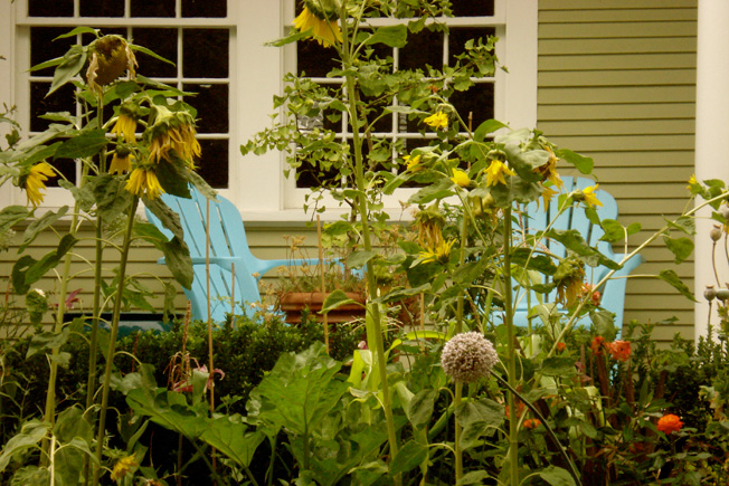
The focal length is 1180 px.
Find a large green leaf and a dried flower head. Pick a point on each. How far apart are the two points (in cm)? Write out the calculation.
Large green leaf: at (302, 389), depth ≈ 324.9 cm
Dried flower head: at (469, 356), depth ≈ 283.2 cm
Difference across the image ≈ 44.1 cm
Depth difference = 324.9 − 283.2 = 41.7 cm
Total distance = √(difference across the image² + depth difference²) = √(44.1² + 41.7²) = 60.7 cm
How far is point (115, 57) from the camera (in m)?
2.90
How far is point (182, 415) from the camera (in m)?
3.30
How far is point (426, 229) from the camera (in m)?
3.16
